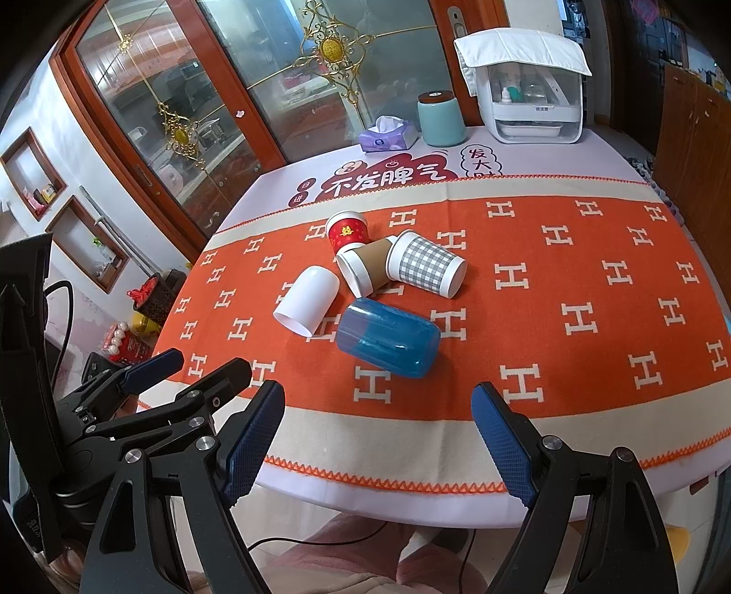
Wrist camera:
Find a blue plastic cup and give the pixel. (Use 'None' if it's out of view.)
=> 389,337
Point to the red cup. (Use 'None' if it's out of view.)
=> 348,231
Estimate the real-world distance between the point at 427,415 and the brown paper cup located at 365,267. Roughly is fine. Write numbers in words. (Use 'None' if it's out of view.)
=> Twenty centimetres.
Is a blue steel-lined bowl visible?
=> No.
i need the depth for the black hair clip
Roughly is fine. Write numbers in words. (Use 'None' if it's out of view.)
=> None
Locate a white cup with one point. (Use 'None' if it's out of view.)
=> 308,297
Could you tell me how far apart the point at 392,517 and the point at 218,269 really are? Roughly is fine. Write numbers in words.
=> Sixty-five centimetres.
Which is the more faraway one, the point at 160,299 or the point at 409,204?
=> The point at 160,299.
